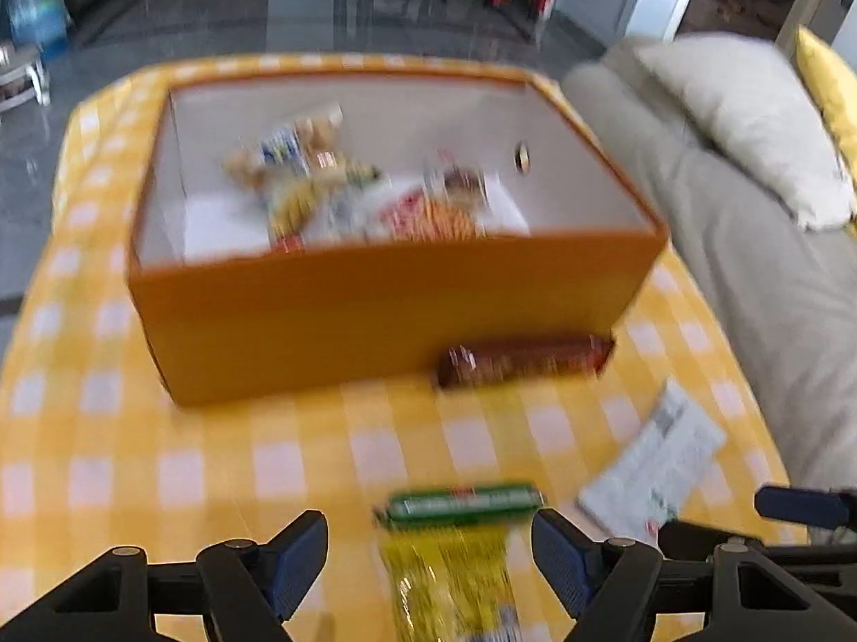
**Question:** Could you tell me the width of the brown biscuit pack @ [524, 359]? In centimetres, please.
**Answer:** 2.8 centimetres

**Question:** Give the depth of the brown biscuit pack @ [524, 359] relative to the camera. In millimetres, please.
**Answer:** 313 millimetres

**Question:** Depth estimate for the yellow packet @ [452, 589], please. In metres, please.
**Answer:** 0.244 metres

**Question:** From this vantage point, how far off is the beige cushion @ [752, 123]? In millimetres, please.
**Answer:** 578 millimetres

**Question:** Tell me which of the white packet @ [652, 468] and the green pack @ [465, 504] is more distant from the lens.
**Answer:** The white packet

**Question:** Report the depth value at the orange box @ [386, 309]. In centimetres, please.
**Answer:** 25.8 centimetres

